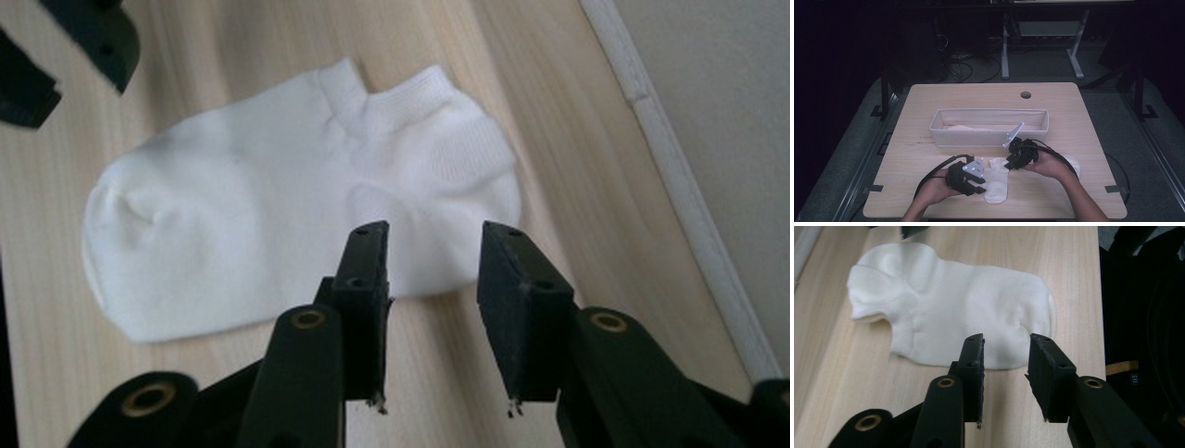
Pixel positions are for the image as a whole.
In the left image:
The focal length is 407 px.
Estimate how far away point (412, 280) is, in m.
0.14
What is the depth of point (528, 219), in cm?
13.7
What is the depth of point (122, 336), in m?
0.15
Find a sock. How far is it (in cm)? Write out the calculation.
Position in the image: (280, 215)
Endpoints: (83, 230), (513, 155)
Span in pixels = √((513 − 83)² + (230 − 155)²) = 436 px
Actual span ≈ 16.4 cm
Depth = focal length × actual span / span in pixels = 407 × 16.4 / 436 = 15.3 cm
